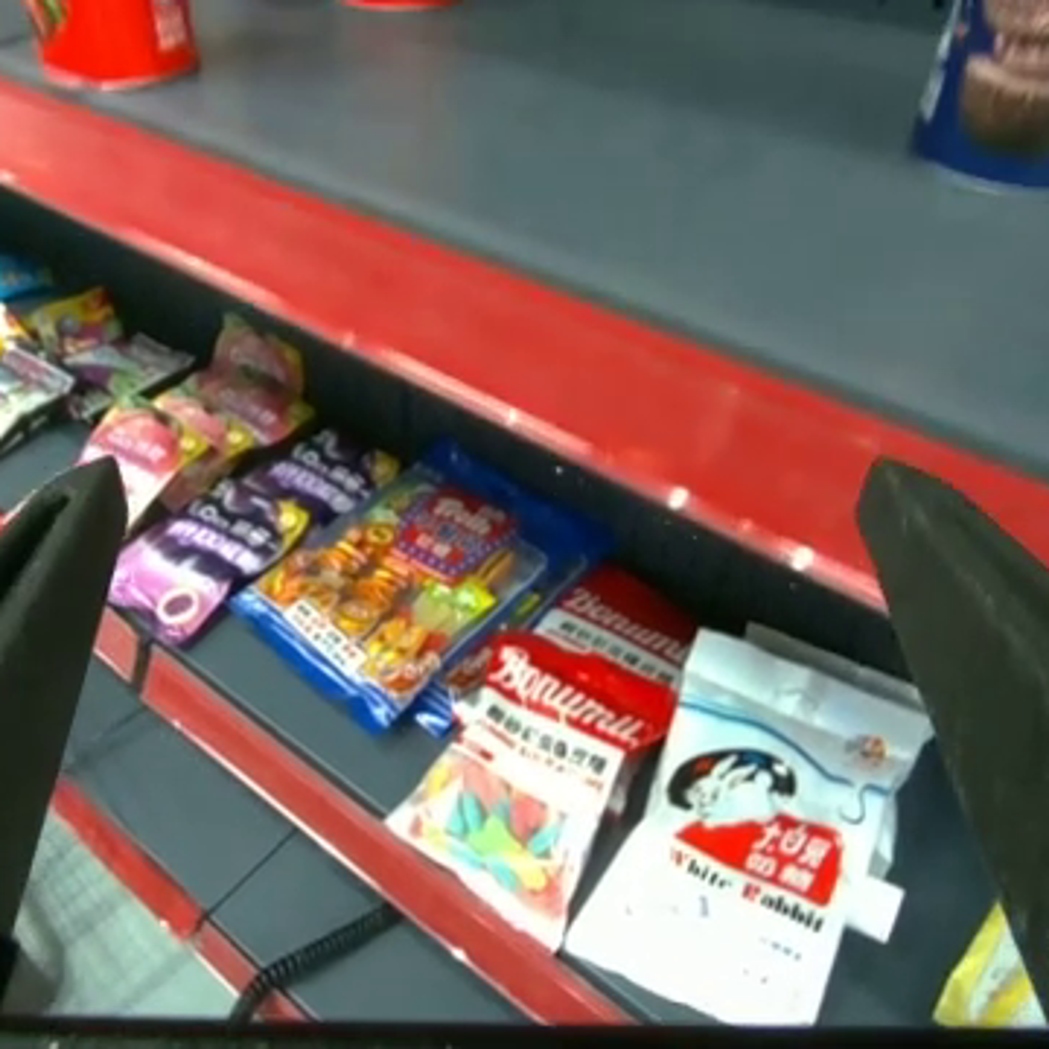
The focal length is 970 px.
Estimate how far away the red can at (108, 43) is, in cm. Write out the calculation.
Real size ≈ 6.0 cm
Edge pixels: (39, 43), (193, 43)
Size in pixels = 193 - 39 = 154 px
Depth = focal length × real size / size in pixels = 970 × 6.0 / 154 = 37.8 cm
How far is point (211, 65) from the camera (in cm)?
40.7
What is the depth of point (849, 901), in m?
0.54
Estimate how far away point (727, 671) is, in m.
0.61
